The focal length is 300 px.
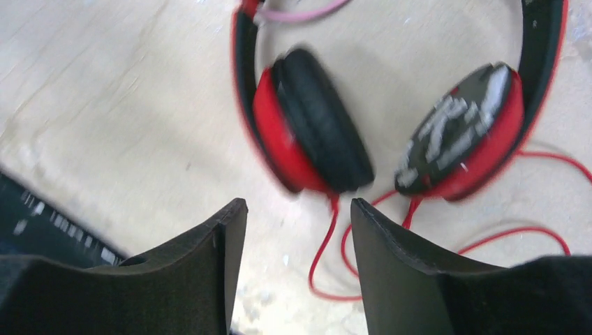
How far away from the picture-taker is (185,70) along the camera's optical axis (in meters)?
0.224

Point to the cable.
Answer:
[320,252]

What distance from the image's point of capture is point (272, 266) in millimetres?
266

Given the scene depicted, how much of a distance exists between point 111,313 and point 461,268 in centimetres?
6.7

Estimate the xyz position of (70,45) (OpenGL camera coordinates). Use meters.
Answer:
(-0.176, 0.097, -0.228)

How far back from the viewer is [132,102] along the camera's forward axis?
0.236 m

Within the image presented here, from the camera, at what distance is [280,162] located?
151mm

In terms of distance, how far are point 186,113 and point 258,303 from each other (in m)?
0.181

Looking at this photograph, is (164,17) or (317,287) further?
(317,287)

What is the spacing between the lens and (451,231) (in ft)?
0.781

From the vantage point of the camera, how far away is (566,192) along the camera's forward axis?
0.219 metres

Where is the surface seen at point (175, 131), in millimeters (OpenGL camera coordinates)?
(-100, 32, -239)

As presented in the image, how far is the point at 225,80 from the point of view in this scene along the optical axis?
22.3cm

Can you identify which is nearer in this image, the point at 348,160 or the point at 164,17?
the point at 348,160

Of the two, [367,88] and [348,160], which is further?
[367,88]

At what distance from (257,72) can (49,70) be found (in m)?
0.168

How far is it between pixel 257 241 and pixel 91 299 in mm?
221

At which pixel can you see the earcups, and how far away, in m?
(315, 142), 0.140 m

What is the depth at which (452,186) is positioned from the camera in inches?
5.67
